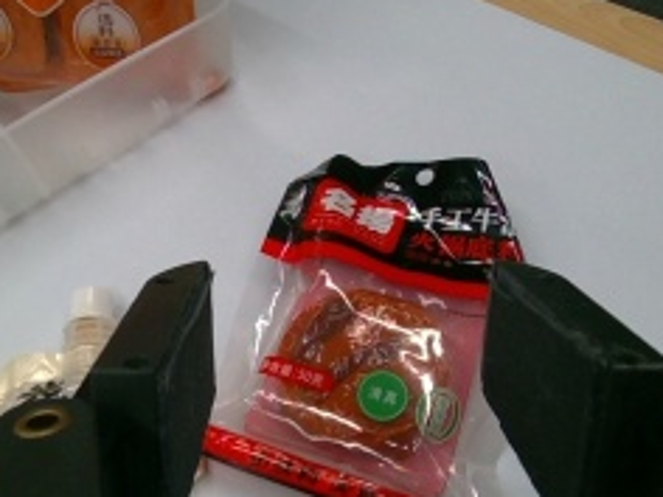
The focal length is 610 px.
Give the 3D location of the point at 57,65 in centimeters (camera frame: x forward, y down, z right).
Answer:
(33.0, -10.1, -15.1)

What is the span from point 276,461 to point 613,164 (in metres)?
0.209

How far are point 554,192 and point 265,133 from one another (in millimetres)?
149

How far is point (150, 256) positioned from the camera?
0.282 m

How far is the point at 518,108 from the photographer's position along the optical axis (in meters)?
0.327

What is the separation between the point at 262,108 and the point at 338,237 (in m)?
0.127

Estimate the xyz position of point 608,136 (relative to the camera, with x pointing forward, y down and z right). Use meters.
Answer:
(0.308, -0.055, 0.135)

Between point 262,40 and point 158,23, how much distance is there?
79 millimetres

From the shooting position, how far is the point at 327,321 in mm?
227

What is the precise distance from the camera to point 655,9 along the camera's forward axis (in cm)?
154.2

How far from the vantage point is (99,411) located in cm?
6.9

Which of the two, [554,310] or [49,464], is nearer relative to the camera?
[49,464]

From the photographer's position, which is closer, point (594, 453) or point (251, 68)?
point (594, 453)

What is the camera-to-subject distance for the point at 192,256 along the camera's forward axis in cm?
28.0

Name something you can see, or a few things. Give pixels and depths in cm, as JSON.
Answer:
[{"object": "red-and-black snack packet", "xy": [375, 349], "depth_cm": 21.7}]

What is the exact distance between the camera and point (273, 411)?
0.699 feet

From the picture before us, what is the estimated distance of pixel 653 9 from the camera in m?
1.542
